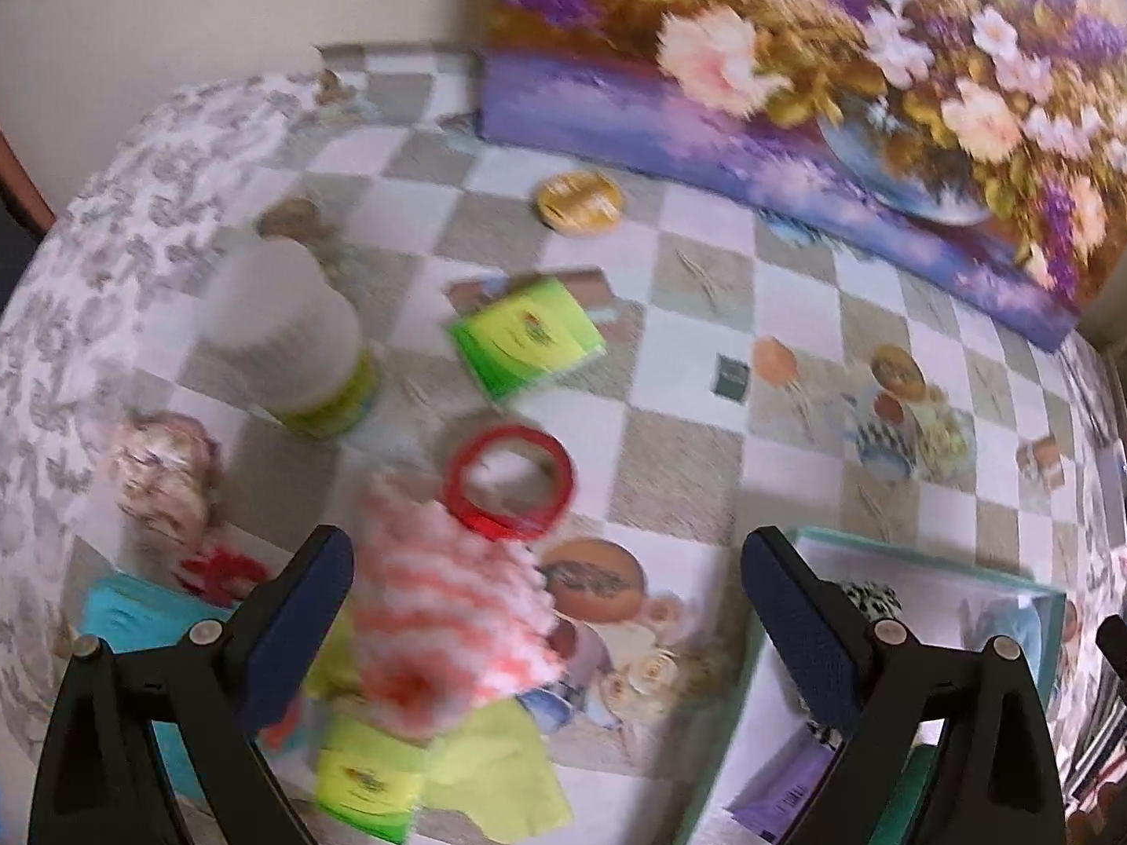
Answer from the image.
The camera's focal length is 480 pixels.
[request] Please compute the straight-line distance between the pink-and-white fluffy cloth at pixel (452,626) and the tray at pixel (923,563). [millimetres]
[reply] ~244 millimetres
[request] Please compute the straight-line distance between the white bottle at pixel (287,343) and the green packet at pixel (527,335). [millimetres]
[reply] ~115 millimetres
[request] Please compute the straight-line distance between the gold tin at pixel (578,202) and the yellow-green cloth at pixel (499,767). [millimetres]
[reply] ~305 millimetres
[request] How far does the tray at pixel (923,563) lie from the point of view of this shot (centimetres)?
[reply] ~19.1 centimetres
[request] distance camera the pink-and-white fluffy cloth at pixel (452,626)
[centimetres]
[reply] ~14.3 centimetres
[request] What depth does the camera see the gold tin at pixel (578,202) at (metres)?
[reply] ~0.274 metres
